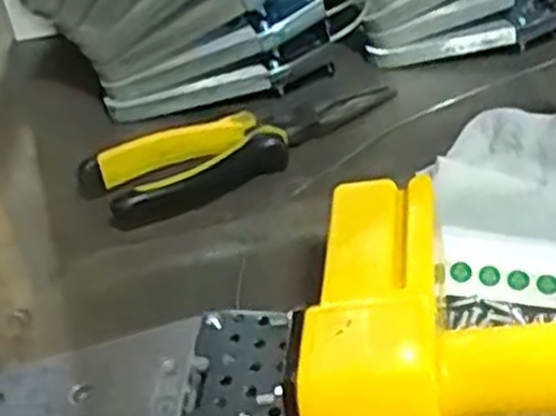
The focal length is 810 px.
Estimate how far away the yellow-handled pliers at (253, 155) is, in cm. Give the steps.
Edges: (79, 183), (394, 95)
Real size parallel to the image plane ≈ 17.8 cm
Size in the image = sqrt((394 - 79)^2 + (183 - 95)^2) = 327 px
Distance = focal length * real size / size in the image = 810 * 17.8 / 327 = 44.1 cm
